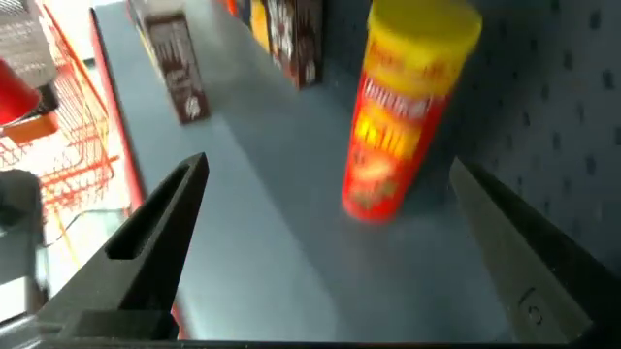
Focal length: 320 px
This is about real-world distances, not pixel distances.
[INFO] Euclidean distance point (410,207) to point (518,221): 290 mm
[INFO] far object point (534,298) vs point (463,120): point (463,120)
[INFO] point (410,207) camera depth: 370 mm
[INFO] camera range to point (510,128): 266 mm
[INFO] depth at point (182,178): 106 mm
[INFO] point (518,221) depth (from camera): 87 mm
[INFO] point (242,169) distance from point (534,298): 362 mm
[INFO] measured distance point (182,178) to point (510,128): 266 mm
